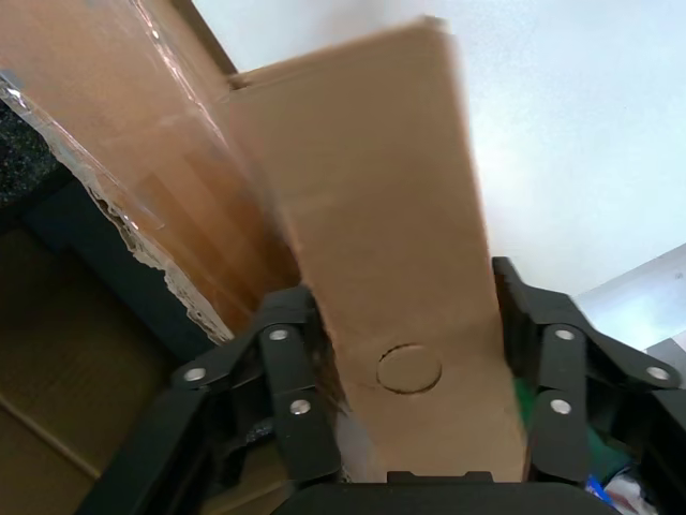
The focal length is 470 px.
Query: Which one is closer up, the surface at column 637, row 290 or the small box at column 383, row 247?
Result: Pretty sure it's the small box at column 383, row 247.
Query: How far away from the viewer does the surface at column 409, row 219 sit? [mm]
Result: About 122 millimeters from the camera.
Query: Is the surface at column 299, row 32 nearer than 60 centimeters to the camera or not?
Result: yes
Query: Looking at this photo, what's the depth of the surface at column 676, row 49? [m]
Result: 0.324 meters from the camera.
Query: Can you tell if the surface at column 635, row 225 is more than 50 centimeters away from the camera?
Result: no
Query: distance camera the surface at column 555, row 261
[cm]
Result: That's 39.9 centimeters.
